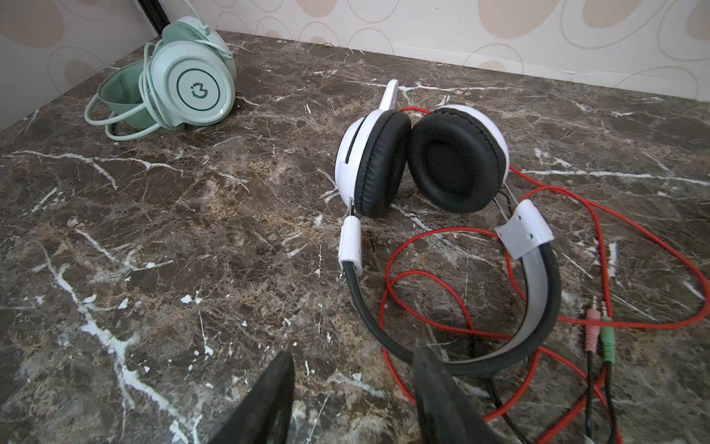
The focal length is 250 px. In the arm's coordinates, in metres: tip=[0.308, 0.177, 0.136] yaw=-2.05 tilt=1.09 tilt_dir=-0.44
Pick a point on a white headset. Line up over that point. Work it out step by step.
White headset: pixel (453, 161)
Where the gripper would land: (363, 385)
Offset right in the image ≈ 0.089 m
Offset up in the image ≈ 0.157 m
Image right, in the arm's axes = (cos(yaw), sin(yaw)) = (cos(-2.05), sin(-2.05)) = (-0.461, -0.887)
Image up, in the arm's axes = (-sin(yaw), cos(yaw)) = (0.887, -0.461)
Move = offset right × image right + offset up × image up = 0.089 × (-0.461, -0.887) + 0.157 × (0.887, -0.461) = (0.098, -0.151) m
New position = tip + move = (0.308, 0.177) + (0.098, -0.151) = (0.406, 0.026) m
Length of the move = √(0.098² + (-0.151)²) = 0.180 m
Already lined up (within 0.02 m)? 0.180 ≥ 0.02, so no
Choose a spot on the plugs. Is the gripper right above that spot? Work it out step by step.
Plugs: pixel (609, 343)
Where the gripper would land: (363, 385)
Offset right in the image ≈ 0.193 m
Offset up in the image ≈ 0.023 m
Image right, in the arm's axes = (cos(yaw), sin(yaw)) = (cos(-2.05), sin(-2.05)) = (-0.461, -0.887)
Image up, in the arm's axes = (-sin(yaw), cos(yaw)) = (0.887, -0.461)
Move = offset right × image right + offset up × image up = 0.193 × (-0.461, -0.887) + 0.023 × (0.887, -0.461) = (-0.069, -0.182) m
New position = tip + move = (0.308, 0.177) + (-0.069, -0.182) = (0.239, -0.005) m
Length of the move = √((-0.069)² + (-0.182)²) = 0.195 m
Lined up (within 0.02 m)? 0.195 ≥ 0.02, so no
